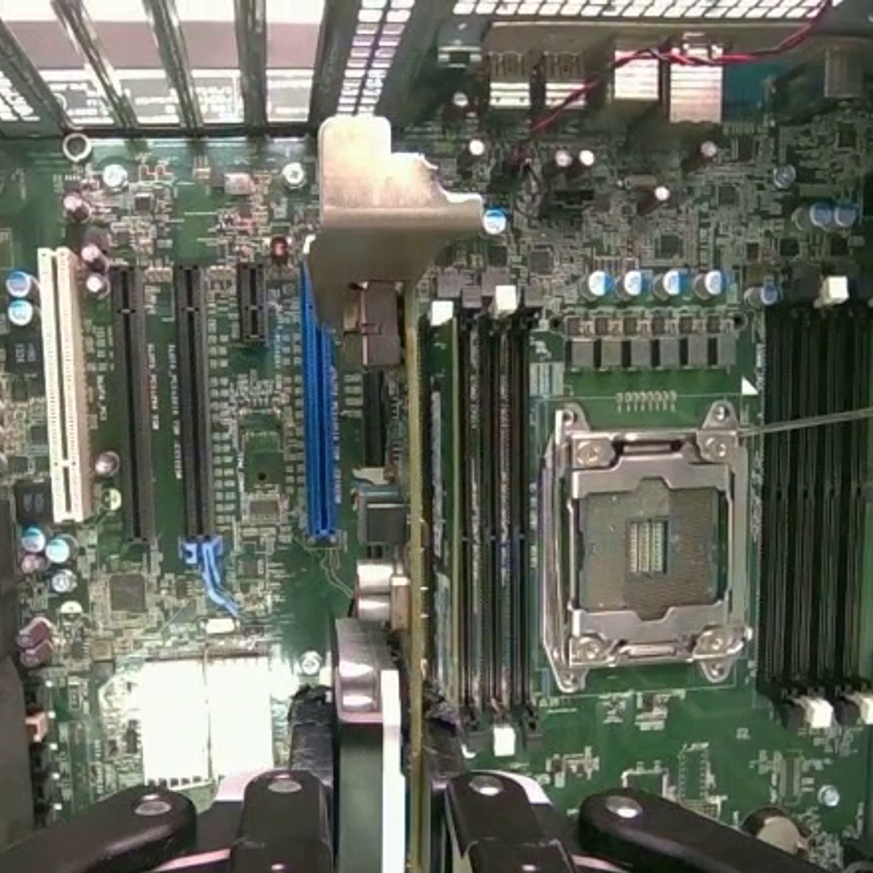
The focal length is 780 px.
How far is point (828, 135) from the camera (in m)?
0.270
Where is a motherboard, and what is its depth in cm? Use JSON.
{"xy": [183, 435], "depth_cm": 26.0}
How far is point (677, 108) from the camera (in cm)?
23.6
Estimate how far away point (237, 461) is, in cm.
26.5
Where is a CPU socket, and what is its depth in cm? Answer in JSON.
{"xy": [641, 506], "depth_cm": 27.4}
